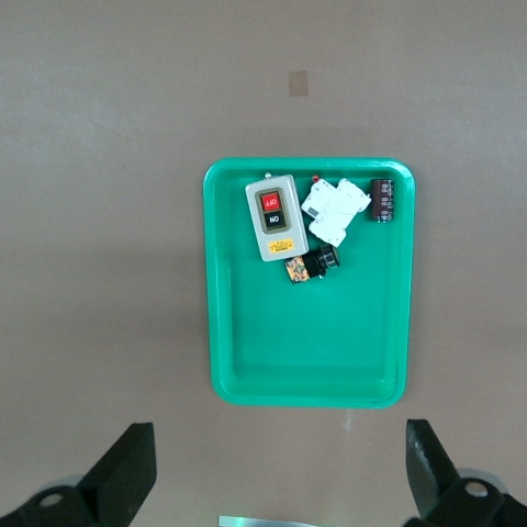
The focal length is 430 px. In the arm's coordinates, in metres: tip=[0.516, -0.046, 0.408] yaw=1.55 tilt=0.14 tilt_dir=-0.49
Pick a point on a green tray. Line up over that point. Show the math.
Green tray: at (314, 343)
Going straight down, the gripper lands at: (320, 252)
Offset right in the image ≈ -0.011 m
Offset up in the image ≈ -0.132 m
Image right, in the arm's axes = (cos(yaw), sin(yaw)) = (cos(1.55), sin(1.55)) = (0.021, 1.000)
Image up, in the arm's axes = (-sin(yaw), cos(yaw)) = (-1.000, 0.021)
Move = offset right * image right + offset up * image up = -0.011 * (0.021, 1.000) + (-0.132) * (-1.000, 0.021) = (0.132, -0.014) m
Goal = tip + move = (0.516, -0.046) + (0.132, -0.014) = (0.648, -0.060) m
Length of the move = sqrt(0.132^2 + (-0.014)^2) = 0.133 m
Lined up before the move (within 0.02 m)? 0.133 >= 0.02, so no
